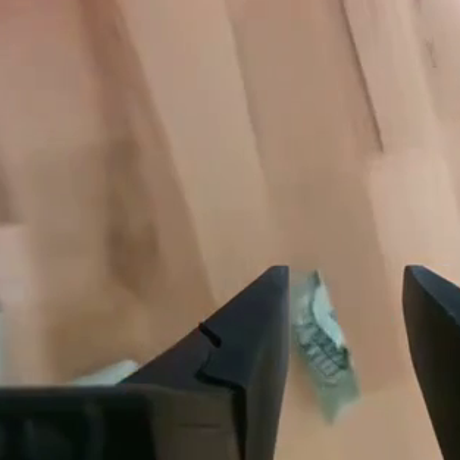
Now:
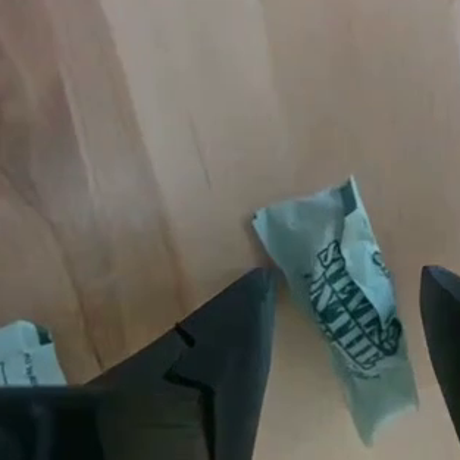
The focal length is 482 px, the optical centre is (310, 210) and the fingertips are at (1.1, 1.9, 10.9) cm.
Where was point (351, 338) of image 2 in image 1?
[321, 359]
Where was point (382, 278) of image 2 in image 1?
[336, 325]
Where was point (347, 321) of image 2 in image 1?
[318, 350]
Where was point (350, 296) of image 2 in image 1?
[318, 336]
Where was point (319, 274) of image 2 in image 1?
[300, 323]
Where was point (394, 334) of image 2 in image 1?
[344, 357]
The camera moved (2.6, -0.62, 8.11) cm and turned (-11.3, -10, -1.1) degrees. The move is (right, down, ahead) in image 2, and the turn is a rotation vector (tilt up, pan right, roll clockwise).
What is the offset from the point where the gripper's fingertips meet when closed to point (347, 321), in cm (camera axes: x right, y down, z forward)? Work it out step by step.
Same point in image 1: (318, 350)
Lens distortion: small
Without the rotation = (318, 350) rotated by (11.3, 10, 1.1) degrees = (400, 254)
Shift in y = 254 - 321 = -67 px
Pixels from centre = 254 - 210 = 44 px
Depth = (focal length · move down - pixels from centre · move ahead) / shift = (482 · (-0.62) - 44 · 8.11) / (-67) = (-298.84 - 356.84) / (-67) = -655.68 / (-67) = 9.8 cm
Right of the camera = (x - centre x) · depth / focal length = (347 - 310) · 9.8 / 482 = 0.8 cm
Down from the camera = (y - centre y) · depth / focal length = (321 - 210) · 9.8 / 482 = 2.3 cm
Offset = (right, down, depth) - fingertips = (0.8, 2.3, 9.8) - (1.1, 1.9, 10.9) = (-0.3, 0.4, -1.1) cm
If I closed now, would that point be between the fingertips? yes
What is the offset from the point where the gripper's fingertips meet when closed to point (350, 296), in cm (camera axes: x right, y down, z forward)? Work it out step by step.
Same point in image 1: (318, 336)
Lens distortion: small
Without the rotation = (318, 336) rotated by (11.3, 10, 1.1) degrees = (400, 240)
Shift in y = 240 - 296 = -56 px
Pixels from centre = 240 - 210 = 30 px
Depth = (focal length · move down - pixels from centre · move ahead) / shift = (482 · (-0.62) - 30 · 8.11) / (-56) = (-298.84 - 243.3) / (-56) = -542.14 / (-56) = 9.7 cm
Right of the camera = (x - centre x) · depth / focal length = (350 - 310) · 9.7 / 482 = 0.8 cm
Down from the camera = (y - centre y) · depth / focal length = (296 - 210) · 9.7 / 482 = 1.7 cm
Offset = (right, down, depth) - fingertips = (0.8, 1.7, 9.7) - (1.1, 1.9, 10.9) = (-0.3, -0.2, -1.2) cm
If I closed now, would that point be between the fingertips? yes
